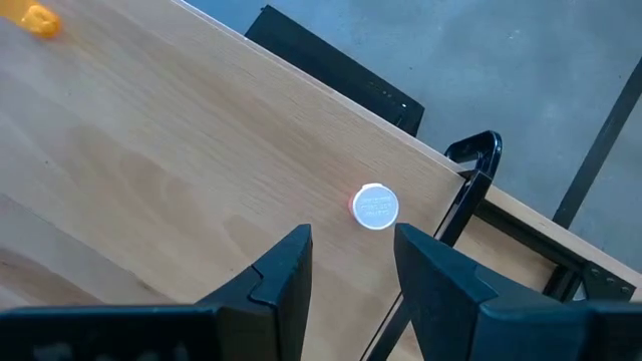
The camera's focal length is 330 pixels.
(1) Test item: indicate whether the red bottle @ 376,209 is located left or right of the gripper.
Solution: right
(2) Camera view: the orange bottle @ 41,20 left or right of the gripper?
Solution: left
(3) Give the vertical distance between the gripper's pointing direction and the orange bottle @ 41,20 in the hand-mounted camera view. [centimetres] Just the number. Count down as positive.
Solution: -8.3
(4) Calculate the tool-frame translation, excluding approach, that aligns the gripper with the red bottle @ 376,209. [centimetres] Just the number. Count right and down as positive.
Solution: 1.8, 2.6
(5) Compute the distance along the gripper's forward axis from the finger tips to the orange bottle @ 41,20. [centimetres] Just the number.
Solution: 17.2
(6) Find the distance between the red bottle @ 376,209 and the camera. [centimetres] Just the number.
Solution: 18.8
